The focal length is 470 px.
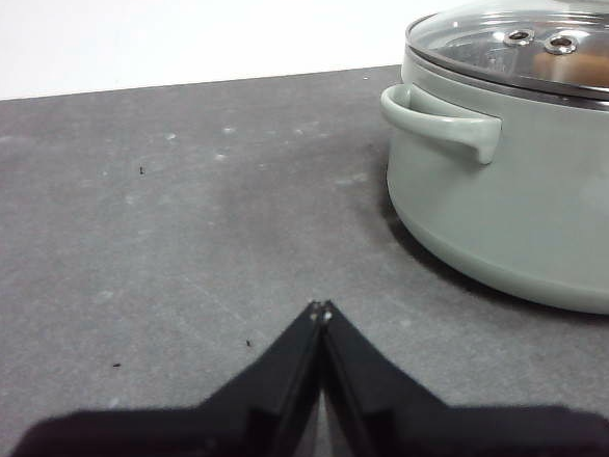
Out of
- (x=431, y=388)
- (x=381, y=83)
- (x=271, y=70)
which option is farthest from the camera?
(x=271, y=70)

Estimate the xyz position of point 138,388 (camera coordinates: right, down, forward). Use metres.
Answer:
(-0.086, 0.084, 0.252)

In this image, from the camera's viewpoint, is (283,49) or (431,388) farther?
(283,49)

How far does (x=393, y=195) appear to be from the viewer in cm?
34.1

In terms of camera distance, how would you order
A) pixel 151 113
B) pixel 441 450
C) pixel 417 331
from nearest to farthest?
pixel 441 450 < pixel 417 331 < pixel 151 113

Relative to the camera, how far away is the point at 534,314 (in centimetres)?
28.5

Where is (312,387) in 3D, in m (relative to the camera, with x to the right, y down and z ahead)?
(0.002, 0.038, 0.112)

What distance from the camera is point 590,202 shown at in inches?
8.80

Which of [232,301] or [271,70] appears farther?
[271,70]

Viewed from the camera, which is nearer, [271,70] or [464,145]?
[464,145]

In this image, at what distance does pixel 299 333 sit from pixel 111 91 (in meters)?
0.68

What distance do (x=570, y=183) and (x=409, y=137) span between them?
97mm

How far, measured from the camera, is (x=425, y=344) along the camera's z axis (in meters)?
0.27

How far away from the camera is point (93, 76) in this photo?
2.255 feet

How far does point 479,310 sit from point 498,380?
53 mm

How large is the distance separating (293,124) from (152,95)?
23.6 centimetres

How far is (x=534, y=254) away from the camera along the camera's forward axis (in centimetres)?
25.2

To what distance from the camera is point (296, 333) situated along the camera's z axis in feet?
0.36

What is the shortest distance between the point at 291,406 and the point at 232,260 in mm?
263

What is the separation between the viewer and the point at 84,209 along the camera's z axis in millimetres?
410

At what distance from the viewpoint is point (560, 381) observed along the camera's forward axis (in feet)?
0.80

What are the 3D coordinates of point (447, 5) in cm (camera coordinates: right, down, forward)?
(22.9, -35.7, 74.7)

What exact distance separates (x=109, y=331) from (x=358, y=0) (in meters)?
0.62
